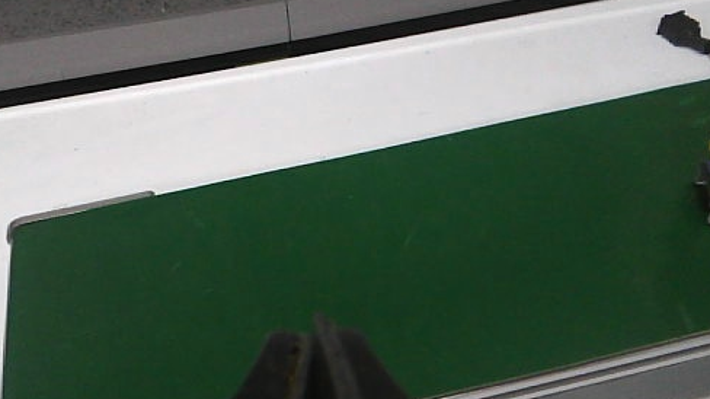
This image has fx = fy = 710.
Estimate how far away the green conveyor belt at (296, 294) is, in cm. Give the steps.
True size ~ 34.1 cm
Endpoints: (5, 367), (695, 196)
Apparent size = sqrt((695 - 5)**2 + (367 - 196)**2) = 711 px
Distance = focal length * true size / apparent size = 710 * 34.1 / 711 = 34.1 cm
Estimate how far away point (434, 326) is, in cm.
32.3
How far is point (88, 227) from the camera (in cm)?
37.6
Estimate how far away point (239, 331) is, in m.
0.33
